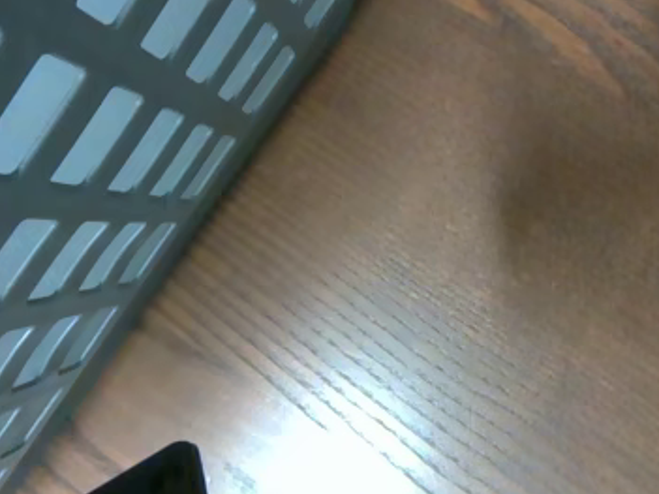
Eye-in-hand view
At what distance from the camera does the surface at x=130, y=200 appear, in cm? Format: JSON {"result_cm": 18.8}
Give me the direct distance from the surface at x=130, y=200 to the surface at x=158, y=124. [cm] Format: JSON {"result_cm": 2.7}
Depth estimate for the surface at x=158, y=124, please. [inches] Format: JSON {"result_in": 6.8}
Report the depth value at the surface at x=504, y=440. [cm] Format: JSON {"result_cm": 24.0}
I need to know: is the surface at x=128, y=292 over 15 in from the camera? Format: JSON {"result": false}
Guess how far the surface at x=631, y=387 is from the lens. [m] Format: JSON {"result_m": 0.227}
